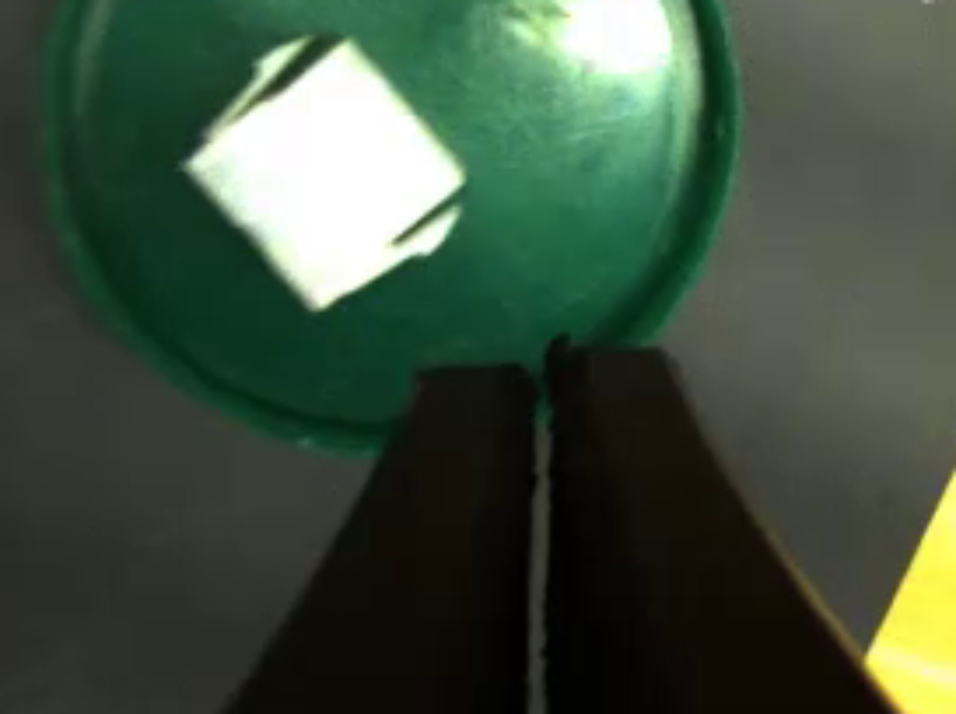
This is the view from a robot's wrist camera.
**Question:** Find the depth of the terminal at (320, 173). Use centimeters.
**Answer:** 20.5 cm

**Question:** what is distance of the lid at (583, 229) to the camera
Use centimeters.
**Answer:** 21.1 cm

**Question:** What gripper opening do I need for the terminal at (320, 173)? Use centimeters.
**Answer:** 2.3 cm

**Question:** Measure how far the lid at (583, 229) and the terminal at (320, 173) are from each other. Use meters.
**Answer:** 0.027 m

